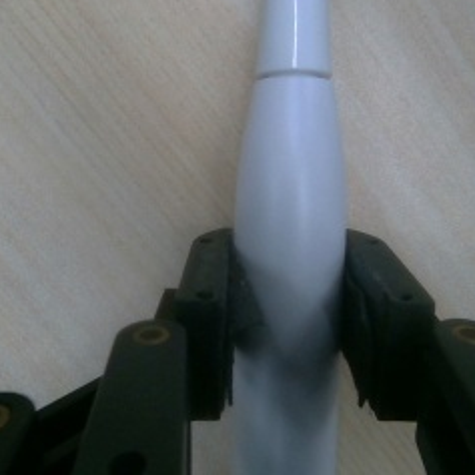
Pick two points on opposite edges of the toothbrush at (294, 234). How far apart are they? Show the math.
True size: about 2.1 cm
Opposite edges: (235, 233), (343, 235)
Size in pixels = sqrt((343 - 235)^2 + (235 - 233)^2) = 108 px
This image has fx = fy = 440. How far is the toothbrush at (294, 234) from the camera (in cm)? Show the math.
Depth = focal length * true size / size in pixels = 440 * 2.1 / 108 = 8.6 cm
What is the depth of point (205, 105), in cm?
10.8
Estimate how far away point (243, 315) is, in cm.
8.6
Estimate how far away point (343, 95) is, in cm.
10.8
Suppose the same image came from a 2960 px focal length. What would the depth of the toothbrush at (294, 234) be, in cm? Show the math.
Depth = focal length * true size / size in pixels = 2960 * 2.1 / 108 = 57.6 cm
